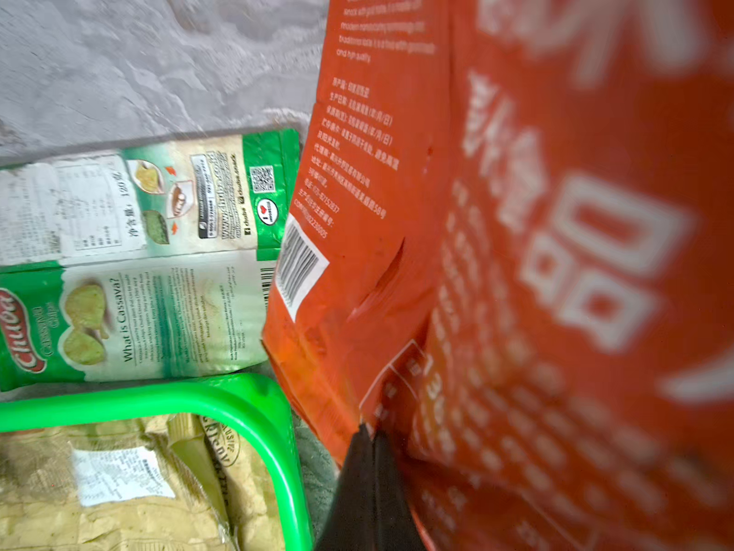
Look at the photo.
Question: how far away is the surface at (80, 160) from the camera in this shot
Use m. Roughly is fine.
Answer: 0.25 m from the camera.

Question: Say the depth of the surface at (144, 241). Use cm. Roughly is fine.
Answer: Roughly 26 cm.

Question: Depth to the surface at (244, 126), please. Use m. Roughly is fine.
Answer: 0.24 m or so.

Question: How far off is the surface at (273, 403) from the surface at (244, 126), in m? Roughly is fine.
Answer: Approximately 0.20 m.

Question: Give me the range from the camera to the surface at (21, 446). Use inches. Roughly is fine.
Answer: Around 10 in.

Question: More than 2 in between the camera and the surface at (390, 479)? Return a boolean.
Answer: True

